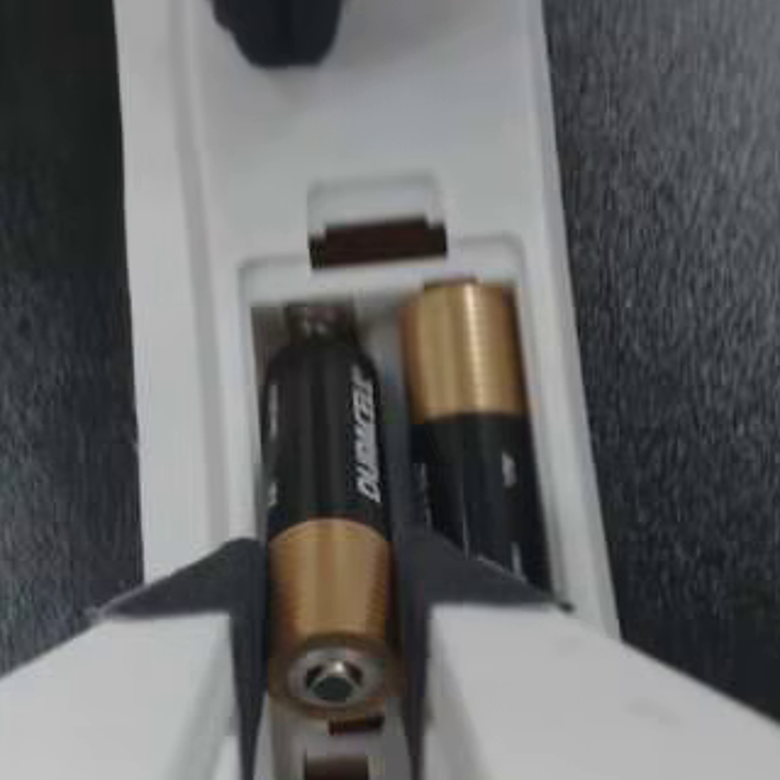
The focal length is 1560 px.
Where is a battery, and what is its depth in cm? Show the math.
Location: (471, 444)
Edge pixels: (413, 446), (529, 431)
Size in the image = sqrt((529 - 413)^2 + (446 - 431)^2) = 117 px
Actual size ≈ 1.3 cm
Distance from the camera = focal length * actual size / size in the image = 1560 * 1.3 / 117 = 17.3 cm
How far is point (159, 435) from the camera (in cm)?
19.4
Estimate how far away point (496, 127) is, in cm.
17.8
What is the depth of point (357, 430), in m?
0.15
